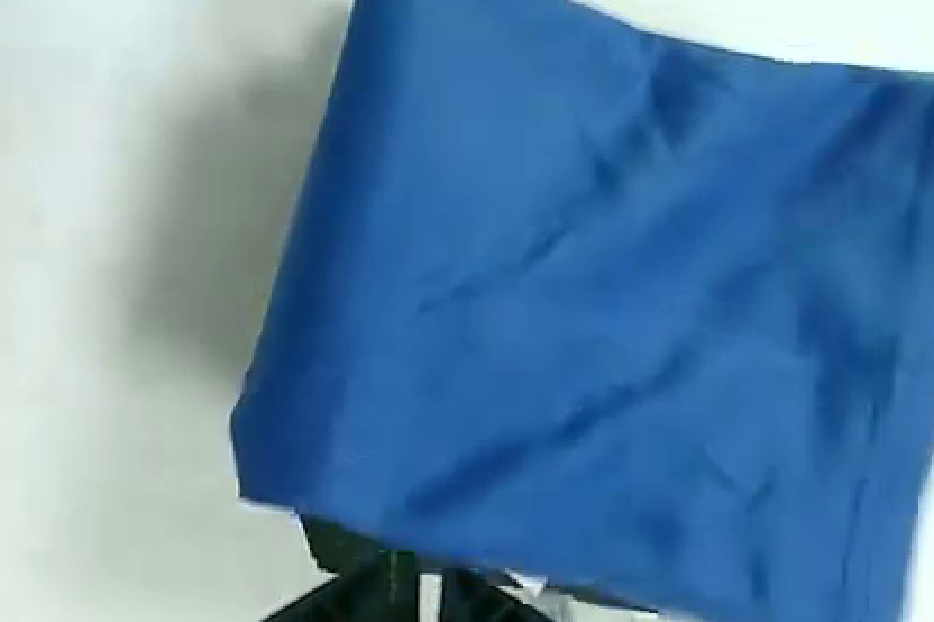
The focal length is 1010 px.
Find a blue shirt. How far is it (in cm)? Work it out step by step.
Location: (632, 353)
Endpoints: (550, 581), (703, 46)
Size in the image = √((703 − 550)² + (581 − 46)²) = 556 px
Actual size ≈ 14.6 cm
Depth = focal length × actual size / size in the image = 1010 × 14.6 / 556 = 26.5 cm
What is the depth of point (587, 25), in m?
0.261
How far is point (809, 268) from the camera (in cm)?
26.8
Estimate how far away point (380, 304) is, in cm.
23.9
